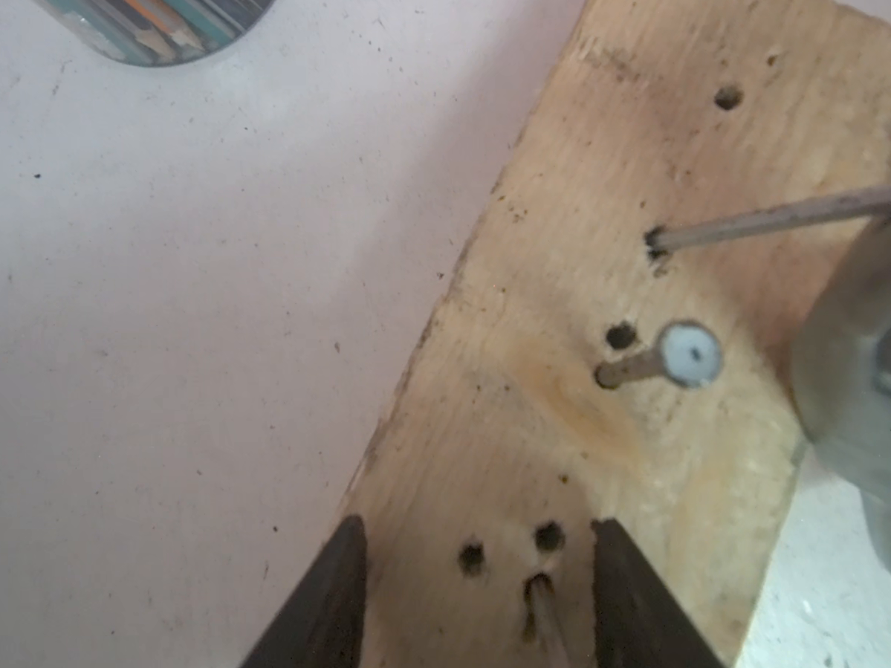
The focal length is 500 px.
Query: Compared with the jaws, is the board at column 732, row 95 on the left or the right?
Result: right
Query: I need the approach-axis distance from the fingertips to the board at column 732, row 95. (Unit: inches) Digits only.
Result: 2.2
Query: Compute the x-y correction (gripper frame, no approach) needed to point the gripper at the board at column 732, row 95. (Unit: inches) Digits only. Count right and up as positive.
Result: 2.3, 2.7
